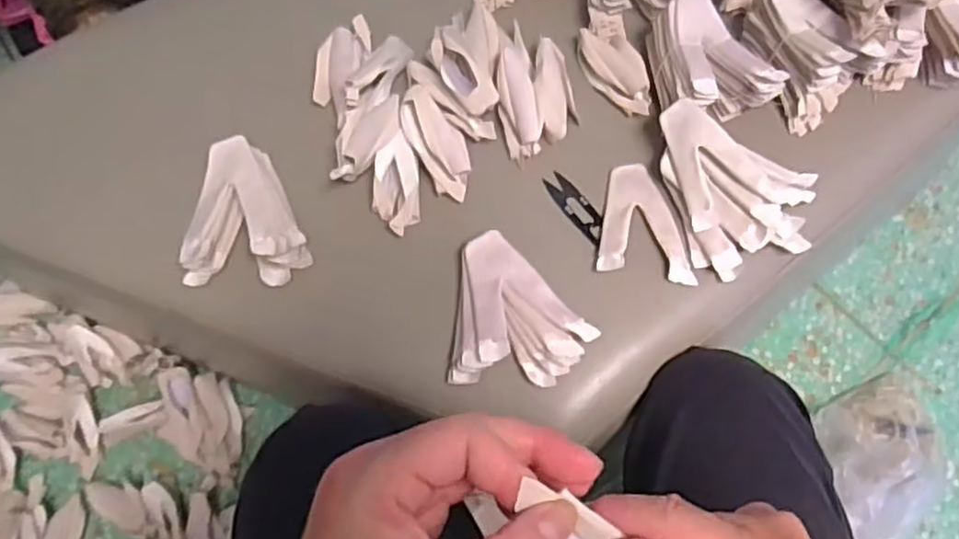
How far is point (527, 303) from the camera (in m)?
0.553
